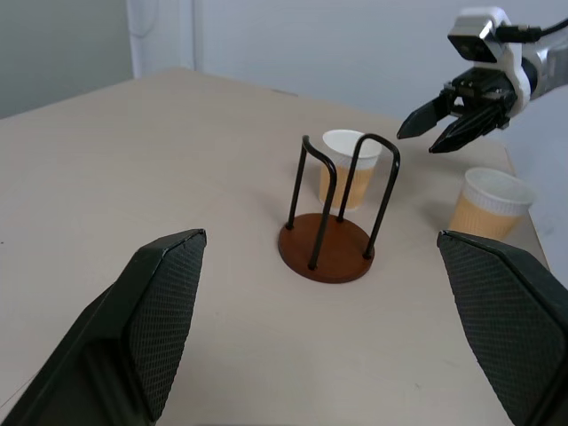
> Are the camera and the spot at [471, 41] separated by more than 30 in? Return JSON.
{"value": false}
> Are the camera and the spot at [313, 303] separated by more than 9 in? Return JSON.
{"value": true}
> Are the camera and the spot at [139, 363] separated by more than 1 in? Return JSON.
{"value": true}
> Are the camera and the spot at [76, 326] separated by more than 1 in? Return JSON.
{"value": true}
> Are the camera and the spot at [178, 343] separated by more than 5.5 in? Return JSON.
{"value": false}
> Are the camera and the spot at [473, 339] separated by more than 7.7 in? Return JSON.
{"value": false}
